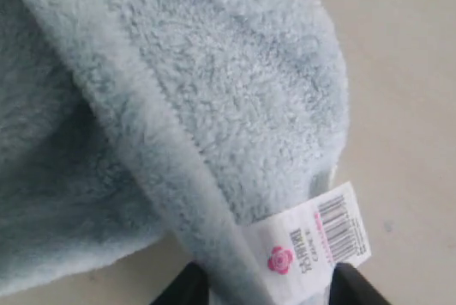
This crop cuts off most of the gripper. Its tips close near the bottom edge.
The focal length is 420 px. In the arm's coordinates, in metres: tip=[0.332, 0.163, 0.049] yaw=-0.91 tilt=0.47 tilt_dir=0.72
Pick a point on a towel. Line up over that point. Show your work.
Towel: pixel (183, 113)
Going straight down, the gripper lands at: (271, 289)
Error right in the image ≈ -0.026 m
Error up in the image ≈ 0.050 m
Image right, in the arm's axes = (cos(yaw), sin(yaw)) = (cos(-0.91), sin(-0.91)) = (0.614, -0.790)
Image up, in the arm's axes = (-sin(yaw), cos(yaw)) = (0.790, 0.614)
Move = error right × image right + error up × image up = -0.026 × (0.614, -0.790) + 0.050 × (0.790, 0.614) = (0.024, 0.051) m
New position = tip + move = (0.332, 0.163) + (0.024, 0.051) = (0.356, 0.214) m
Distance to move = √(0.024² + 0.051²) = 0.056 m
Lined up already (within 0.02 m)? 0.056 ≥ 0.02, so no
